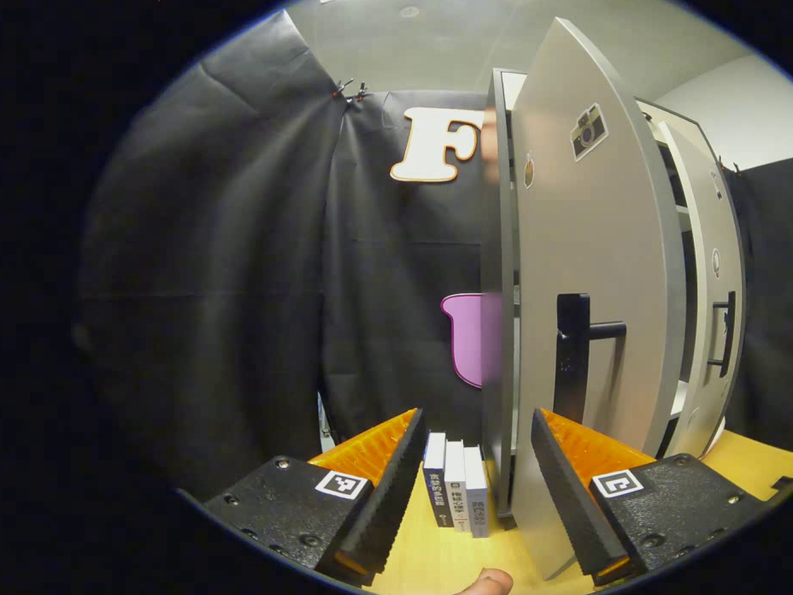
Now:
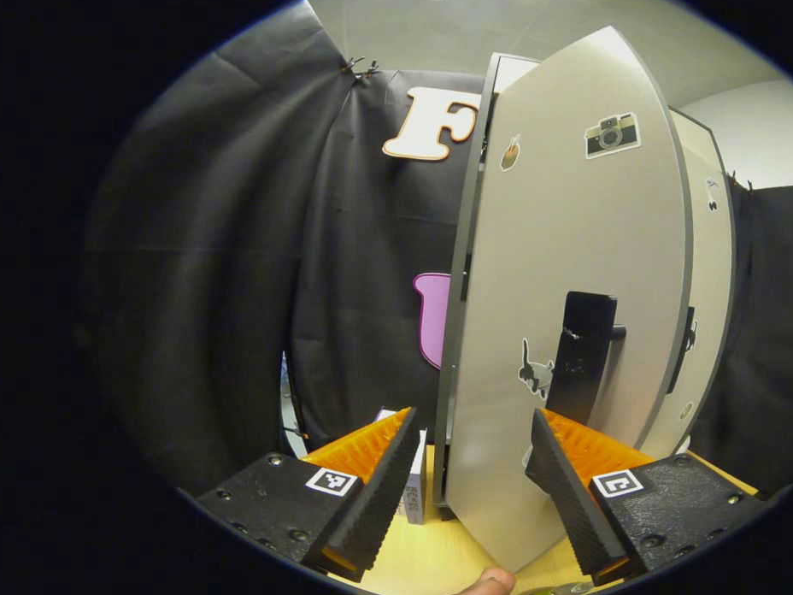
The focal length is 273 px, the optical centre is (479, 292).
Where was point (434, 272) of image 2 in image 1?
[461, 293]
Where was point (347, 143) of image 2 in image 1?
[351, 170]
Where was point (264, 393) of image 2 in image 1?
[305, 431]
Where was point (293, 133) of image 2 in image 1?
[297, 164]
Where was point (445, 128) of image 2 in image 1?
[449, 148]
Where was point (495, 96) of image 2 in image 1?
[508, 113]
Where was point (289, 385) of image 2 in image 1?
[327, 421]
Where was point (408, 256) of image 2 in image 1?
[431, 279]
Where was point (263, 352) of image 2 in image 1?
[299, 390]
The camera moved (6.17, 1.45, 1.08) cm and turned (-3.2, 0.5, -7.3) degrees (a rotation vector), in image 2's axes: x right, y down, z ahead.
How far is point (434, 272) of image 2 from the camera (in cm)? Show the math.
Same point in image 1: (461, 293)
Lens distortion: small
Without the rotation = (461, 293) rotated by (3.2, -0.5, 7.3) degrees = (460, 275)
Parallax in x = 460 - 434 = 26 px
Pixels from centre = 460 - 479 = -19 px
Depth = (focal length * move right - pixels from centre * move ahead) / parallax = (273 * 6.17 - (-19) * 1.08) / 26 = (1684.41 - (-20.52)) / 26 = 1704.93 / 26 = 65.6 cm
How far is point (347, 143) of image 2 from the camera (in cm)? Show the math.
Same point in image 1: (351, 170)
Lens distortion: too large to triangulate
Estimated depth ≈ 57.4 cm
